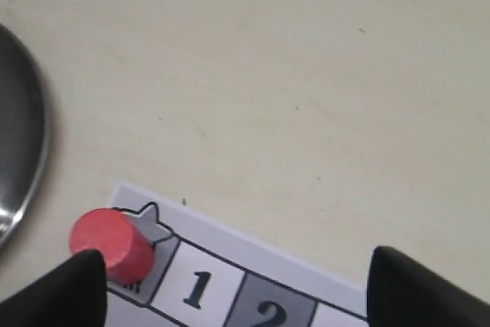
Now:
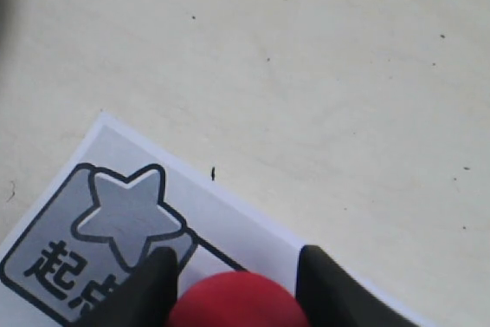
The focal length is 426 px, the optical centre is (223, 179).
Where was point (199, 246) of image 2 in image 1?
[182, 242]
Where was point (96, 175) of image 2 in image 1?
[121, 213]
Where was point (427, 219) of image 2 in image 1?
[302, 207]
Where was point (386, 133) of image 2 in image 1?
[275, 165]
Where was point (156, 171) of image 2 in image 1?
[152, 205]
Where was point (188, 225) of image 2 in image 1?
[174, 232]
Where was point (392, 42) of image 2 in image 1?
[272, 115]
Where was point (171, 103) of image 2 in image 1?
[156, 167]
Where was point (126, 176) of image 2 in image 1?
[137, 211]
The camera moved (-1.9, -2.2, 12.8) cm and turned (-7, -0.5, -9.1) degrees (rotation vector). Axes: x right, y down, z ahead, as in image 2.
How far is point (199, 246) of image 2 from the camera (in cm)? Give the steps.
In image 1: (182, 242)
Lens distortion: small
Without the rotation = (182, 242) rotated by (7, 0.5, 9.1) degrees = (181, 183)
Shift in y = 183 − 246 = -63 px
Pixels from centre = 183 − 179 = 4 px
Depth = (focal length × move down − pixels from centre × move ahead) ÷ shift = (426 × (-2.2) − 4 × 12.8) ÷ (-63) = (-937.2 − 51.2) ÷ (-63) = -988.4 ÷ (-63) = 15.7 cm
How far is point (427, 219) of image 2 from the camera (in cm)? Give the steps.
In image 1: (302, 207)
Lens distortion: small
Without the rotation = (302, 207) rotated by (7, 0.5, 9.1) degrees = (304, 168)
Shift in x = 304 − 427 = -123 px
Pixels from centre = 304 − 223 = 81 px
Depth = (focal length × move right − pixels from centre × move ahead) ÷ shift = (426 × (-1.9) − 81 × 12.8) ÷ (-123) = (-809.4 − 1036.8) ÷ (-123) = -1846.2 ÷ (-123) = 15.0 cm
